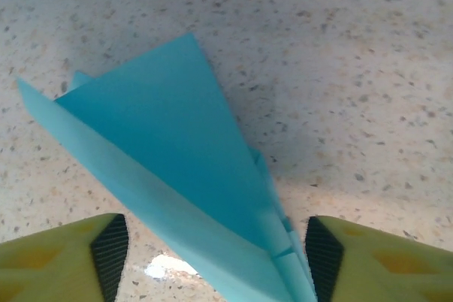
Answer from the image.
(1) Are my fingertips within 0.08 m of the paper plane at (176, 145)? Answer yes or no.
Solution: yes
